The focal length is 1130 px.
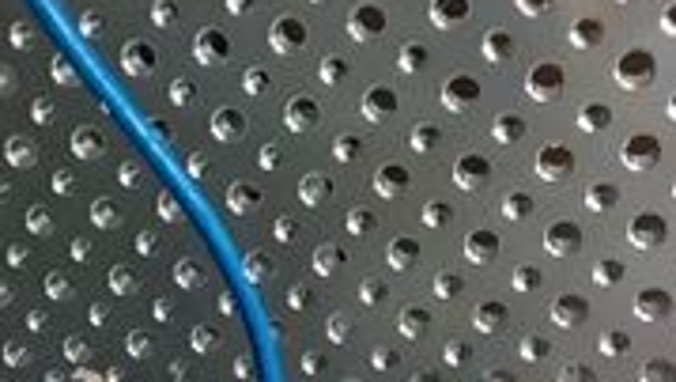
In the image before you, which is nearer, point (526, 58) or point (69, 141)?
point (526, 58)

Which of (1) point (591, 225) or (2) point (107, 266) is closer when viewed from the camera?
(1) point (591, 225)

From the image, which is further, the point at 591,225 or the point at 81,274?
the point at 81,274

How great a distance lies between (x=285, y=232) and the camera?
304 millimetres

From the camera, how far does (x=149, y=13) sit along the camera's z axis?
0.289 m

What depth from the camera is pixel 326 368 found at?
1.024 ft

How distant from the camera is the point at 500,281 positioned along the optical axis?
0.294 meters

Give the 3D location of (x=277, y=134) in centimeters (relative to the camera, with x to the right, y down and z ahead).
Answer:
(-1.6, -1.4, 29.3)

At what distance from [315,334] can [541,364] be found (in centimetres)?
6.1

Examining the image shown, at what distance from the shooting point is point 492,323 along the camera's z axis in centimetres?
30.2

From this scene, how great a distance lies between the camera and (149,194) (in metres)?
0.305

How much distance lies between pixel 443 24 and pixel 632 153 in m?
0.056

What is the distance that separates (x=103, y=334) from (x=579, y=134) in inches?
5.65

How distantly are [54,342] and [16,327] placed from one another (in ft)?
0.039

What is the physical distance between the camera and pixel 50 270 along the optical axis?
31.9 cm

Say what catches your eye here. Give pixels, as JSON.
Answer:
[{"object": "blue cable", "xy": [107, 92]}]

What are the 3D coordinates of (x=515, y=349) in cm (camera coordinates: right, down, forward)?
(4.7, 4.2, 29.9)

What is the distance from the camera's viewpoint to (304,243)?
301 mm
